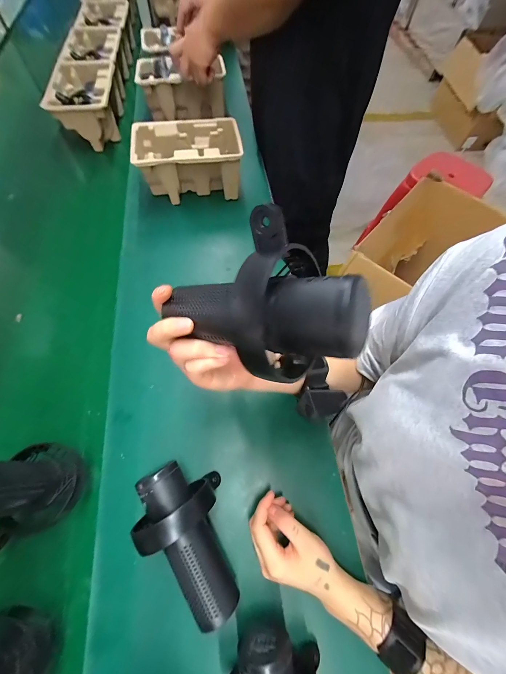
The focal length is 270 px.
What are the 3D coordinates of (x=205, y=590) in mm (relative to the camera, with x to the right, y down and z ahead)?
(-52, 280, 296)

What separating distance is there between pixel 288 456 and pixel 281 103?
727mm

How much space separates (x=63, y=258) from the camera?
2.549ft

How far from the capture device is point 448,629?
0.193m

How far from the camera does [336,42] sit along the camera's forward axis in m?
0.465

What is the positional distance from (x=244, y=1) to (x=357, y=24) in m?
0.200

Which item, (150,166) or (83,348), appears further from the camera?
(83,348)

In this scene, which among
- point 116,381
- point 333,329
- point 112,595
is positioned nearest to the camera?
point 333,329

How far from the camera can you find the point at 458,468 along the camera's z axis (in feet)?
0.643

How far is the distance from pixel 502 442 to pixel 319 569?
0.249 m

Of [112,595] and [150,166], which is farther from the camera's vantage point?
[150,166]

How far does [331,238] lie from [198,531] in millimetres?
1558

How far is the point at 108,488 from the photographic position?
387mm

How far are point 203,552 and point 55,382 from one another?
29.79 inches

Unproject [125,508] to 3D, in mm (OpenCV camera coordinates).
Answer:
(-184, 249, 388)

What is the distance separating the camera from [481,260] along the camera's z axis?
0.203m

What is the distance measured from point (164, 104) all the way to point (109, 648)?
1.009m

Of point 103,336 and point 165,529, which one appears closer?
point 165,529

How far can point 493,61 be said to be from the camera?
148.1 centimetres

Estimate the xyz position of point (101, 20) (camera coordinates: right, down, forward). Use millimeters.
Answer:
(-446, -934, 791)

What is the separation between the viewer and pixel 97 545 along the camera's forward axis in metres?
0.354

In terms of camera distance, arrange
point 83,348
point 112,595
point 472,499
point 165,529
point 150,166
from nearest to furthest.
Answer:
point 472,499
point 165,529
point 112,595
point 150,166
point 83,348

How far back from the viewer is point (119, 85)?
2.425 feet
